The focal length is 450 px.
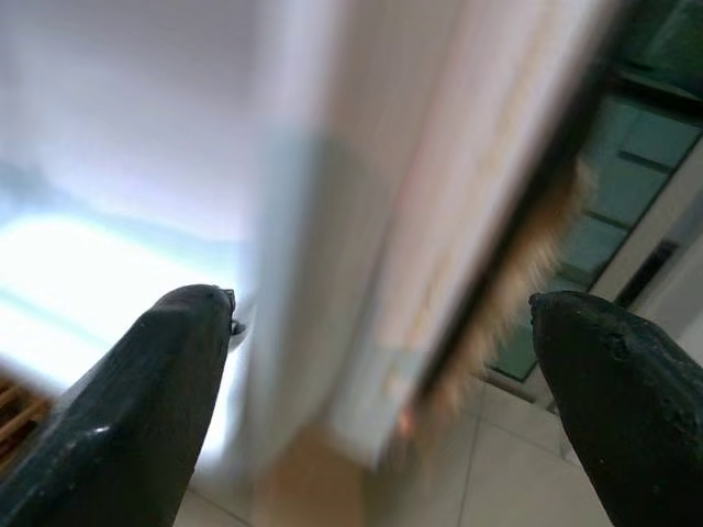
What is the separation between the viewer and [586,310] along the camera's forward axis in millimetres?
84

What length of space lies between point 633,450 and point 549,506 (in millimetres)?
1001

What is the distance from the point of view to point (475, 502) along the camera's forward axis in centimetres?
87.6

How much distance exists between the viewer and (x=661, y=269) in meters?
0.864

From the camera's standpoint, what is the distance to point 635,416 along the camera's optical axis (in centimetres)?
6.7

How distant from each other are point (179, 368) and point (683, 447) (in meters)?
0.074

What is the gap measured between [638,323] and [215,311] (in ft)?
0.251

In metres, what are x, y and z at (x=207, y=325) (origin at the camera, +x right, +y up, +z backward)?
(-0.026, -0.012, -0.081)

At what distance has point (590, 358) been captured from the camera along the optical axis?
8.0 centimetres

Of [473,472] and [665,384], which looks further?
[473,472]

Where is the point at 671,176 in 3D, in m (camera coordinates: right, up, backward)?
(0.609, 0.158, -0.842)

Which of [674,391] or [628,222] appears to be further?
[628,222]

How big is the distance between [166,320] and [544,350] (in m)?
0.076

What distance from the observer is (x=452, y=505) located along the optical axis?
87.0 cm

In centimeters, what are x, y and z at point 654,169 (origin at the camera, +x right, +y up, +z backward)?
(58.1, 17.2, -85.1)

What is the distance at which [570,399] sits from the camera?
8.4 cm

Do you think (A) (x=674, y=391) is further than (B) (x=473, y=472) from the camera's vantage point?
No

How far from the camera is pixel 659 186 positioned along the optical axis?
85.1cm

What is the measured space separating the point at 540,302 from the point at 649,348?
0.030m

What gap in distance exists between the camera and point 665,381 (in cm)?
6.5

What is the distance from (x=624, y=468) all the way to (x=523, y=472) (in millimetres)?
1008
